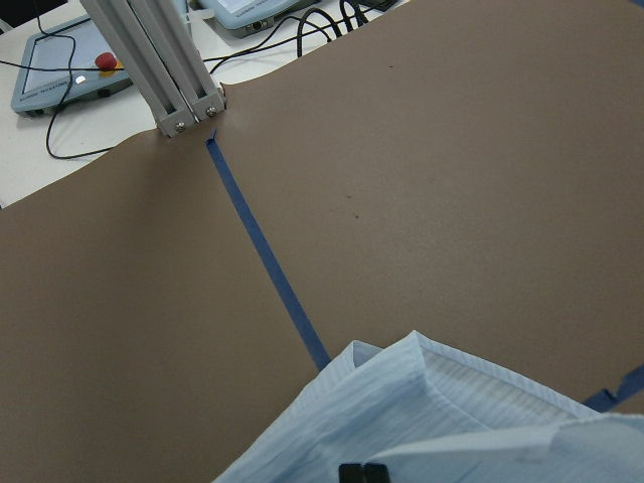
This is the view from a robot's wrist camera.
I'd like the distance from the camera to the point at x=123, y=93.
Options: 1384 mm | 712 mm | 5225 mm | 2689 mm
712 mm
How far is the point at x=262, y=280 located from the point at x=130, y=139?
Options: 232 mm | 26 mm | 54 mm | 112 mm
232 mm
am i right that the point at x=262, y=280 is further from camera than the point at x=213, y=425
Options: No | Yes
Yes
